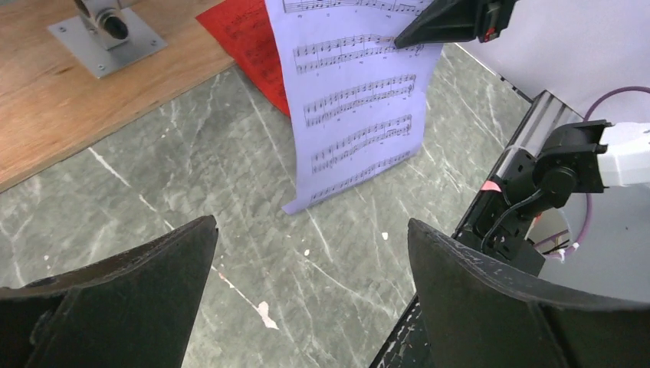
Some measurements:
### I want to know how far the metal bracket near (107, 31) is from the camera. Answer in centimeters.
38.9 cm

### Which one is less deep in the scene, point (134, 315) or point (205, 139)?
point (134, 315)

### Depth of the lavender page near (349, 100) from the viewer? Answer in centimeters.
36.3 cm

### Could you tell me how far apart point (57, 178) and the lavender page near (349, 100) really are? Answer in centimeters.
32.9 cm

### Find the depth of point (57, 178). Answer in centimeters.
35.6 cm

